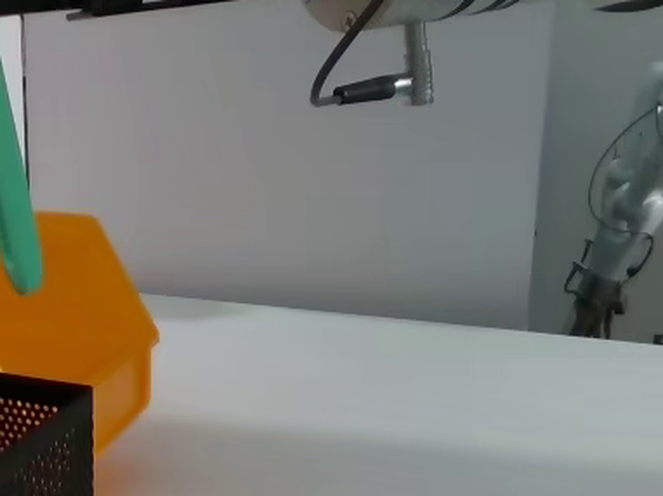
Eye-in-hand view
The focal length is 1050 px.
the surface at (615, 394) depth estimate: 25.7 inches
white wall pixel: (268, 143)
